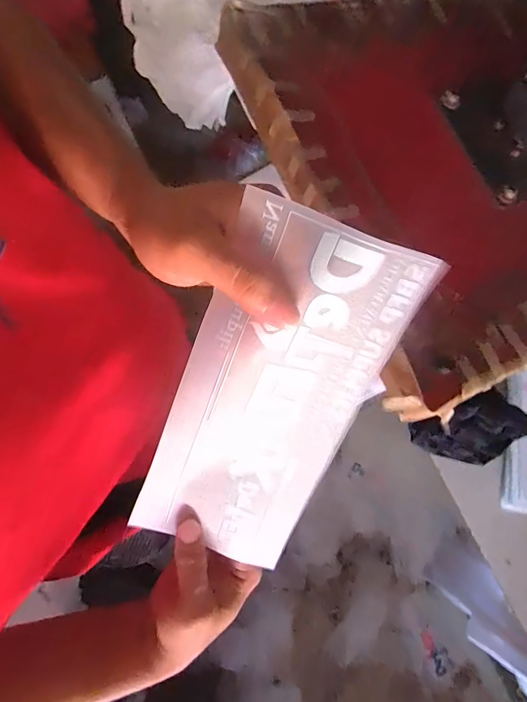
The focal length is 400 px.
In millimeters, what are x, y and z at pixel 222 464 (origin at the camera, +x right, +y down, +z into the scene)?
(-27, 75, 264)

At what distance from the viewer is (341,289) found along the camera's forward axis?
19.5 centimetres

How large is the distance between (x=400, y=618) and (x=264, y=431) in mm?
1352

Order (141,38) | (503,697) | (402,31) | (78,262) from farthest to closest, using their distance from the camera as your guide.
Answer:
(503,697), (141,38), (402,31), (78,262)

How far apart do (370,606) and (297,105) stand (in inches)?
53.52

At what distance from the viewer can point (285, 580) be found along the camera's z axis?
1.195m

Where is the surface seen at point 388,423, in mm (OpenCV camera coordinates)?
(403, 236, 1287)

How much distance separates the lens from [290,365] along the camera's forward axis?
0.222 m

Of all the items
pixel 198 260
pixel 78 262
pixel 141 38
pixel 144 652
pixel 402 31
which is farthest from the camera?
pixel 141 38

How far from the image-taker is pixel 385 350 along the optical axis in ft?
0.731

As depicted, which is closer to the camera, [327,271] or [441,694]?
[327,271]

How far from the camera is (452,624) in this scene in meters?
1.271

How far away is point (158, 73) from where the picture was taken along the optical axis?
67.2cm

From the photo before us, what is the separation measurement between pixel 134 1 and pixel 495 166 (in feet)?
2.120

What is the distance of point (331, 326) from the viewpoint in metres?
0.210

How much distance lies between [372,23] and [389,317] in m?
0.365

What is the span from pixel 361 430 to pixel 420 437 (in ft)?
2.416

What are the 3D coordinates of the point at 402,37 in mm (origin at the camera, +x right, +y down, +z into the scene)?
(140, -317, 402)

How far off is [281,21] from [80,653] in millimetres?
562

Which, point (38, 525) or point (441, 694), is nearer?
point (38, 525)

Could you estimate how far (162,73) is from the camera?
672 mm

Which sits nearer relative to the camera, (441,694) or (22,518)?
(22,518)

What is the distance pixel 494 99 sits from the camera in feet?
1.242
